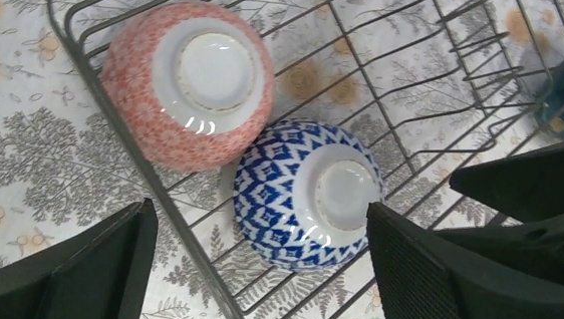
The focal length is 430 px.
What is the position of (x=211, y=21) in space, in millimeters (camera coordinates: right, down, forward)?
(-42, -83, 255)

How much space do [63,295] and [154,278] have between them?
0.238 meters

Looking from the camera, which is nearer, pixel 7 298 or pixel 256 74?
pixel 7 298

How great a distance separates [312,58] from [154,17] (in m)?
0.156

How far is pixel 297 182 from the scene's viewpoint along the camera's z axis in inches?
11.00

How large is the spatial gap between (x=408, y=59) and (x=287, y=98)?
139 mm

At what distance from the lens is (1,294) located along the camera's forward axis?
0.216 feet

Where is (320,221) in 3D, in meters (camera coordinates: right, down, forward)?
(0.024, 0.039, 0.279)

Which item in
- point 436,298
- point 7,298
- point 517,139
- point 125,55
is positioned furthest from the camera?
point 517,139

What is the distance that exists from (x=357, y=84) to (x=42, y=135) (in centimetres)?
25.8

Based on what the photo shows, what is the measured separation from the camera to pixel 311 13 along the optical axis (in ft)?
1.217

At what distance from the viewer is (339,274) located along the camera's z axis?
37.2cm

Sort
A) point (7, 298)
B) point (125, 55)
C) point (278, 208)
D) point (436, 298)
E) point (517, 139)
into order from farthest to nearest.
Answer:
point (517, 139) > point (278, 208) > point (125, 55) > point (436, 298) > point (7, 298)

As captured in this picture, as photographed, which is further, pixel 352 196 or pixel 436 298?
pixel 352 196

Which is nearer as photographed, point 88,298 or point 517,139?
point 88,298

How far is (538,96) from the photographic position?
0.486 metres

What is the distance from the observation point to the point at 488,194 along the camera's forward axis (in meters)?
0.276

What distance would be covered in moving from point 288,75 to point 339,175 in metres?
0.115

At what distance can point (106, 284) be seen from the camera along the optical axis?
0.334 ft

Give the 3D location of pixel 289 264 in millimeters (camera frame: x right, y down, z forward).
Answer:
(5, 72, 299)

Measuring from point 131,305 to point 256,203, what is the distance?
6.68 inches

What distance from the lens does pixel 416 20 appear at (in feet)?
1.387

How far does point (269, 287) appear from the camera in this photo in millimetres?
345
